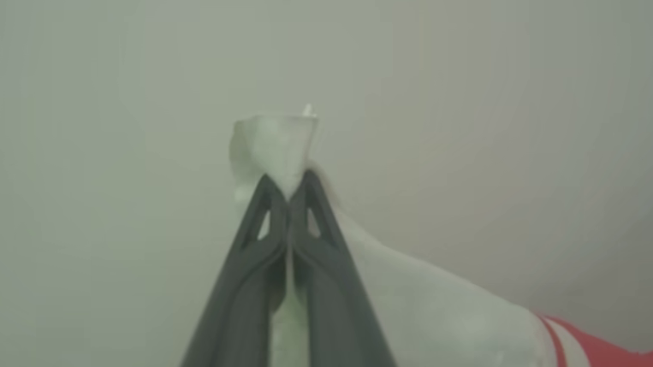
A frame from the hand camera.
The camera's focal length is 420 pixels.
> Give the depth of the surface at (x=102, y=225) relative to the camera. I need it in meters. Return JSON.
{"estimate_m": 0.282}
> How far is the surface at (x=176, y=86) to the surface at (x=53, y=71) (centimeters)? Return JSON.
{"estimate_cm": 7.9}
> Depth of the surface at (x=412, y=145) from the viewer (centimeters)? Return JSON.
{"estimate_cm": 29.7}
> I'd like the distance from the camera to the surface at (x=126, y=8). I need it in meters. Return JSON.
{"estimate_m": 0.255}
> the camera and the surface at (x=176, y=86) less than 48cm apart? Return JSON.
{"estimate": true}
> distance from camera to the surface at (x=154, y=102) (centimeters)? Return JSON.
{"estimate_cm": 26.7}
